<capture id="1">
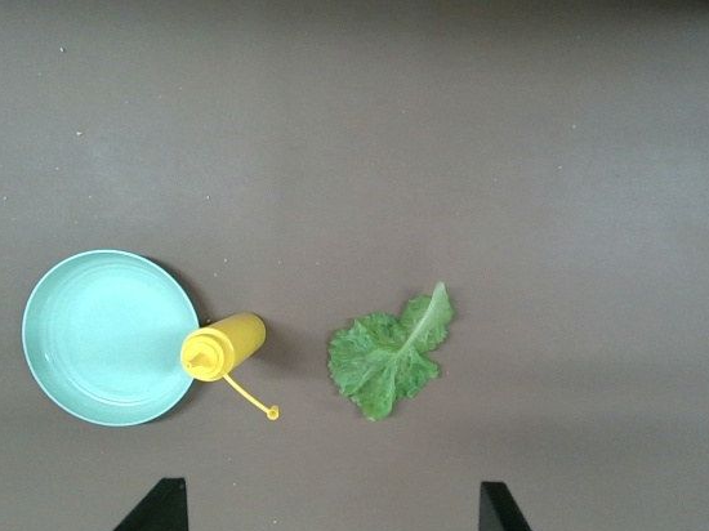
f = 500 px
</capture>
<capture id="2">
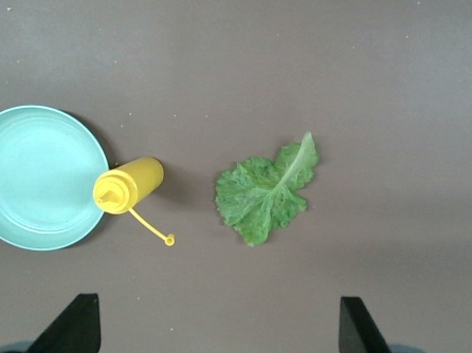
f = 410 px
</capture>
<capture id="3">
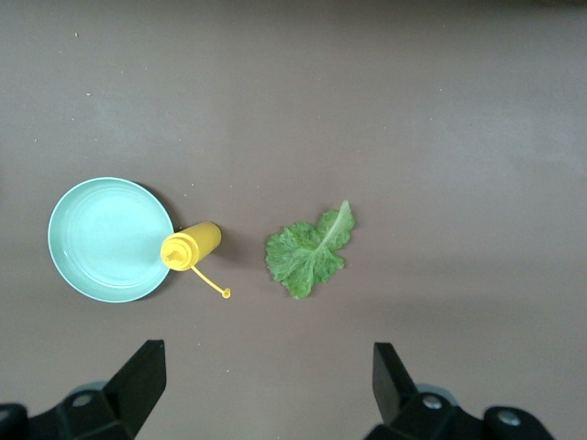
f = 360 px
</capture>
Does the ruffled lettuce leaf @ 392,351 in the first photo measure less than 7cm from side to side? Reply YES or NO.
NO
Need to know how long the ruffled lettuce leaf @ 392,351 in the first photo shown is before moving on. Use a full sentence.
End to end, the ruffled lettuce leaf @ 392,351 in the first photo shown spans about 14.4cm.
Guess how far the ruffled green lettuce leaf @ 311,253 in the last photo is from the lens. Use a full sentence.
From the lens, the ruffled green lettuce leaf @ 311,253 in the last photo is about 55.6cm away.
